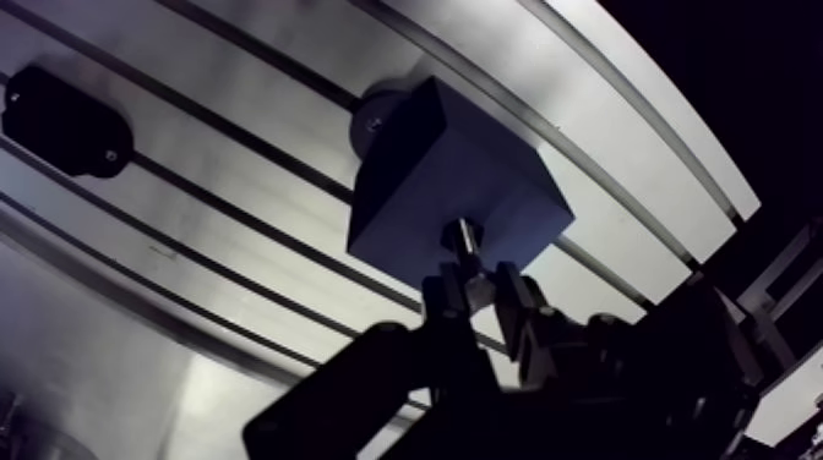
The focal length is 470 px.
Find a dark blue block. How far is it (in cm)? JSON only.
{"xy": [450, 168], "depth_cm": 18.5}
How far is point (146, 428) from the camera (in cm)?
42.2
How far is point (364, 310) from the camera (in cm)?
32.9
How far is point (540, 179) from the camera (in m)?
0.21
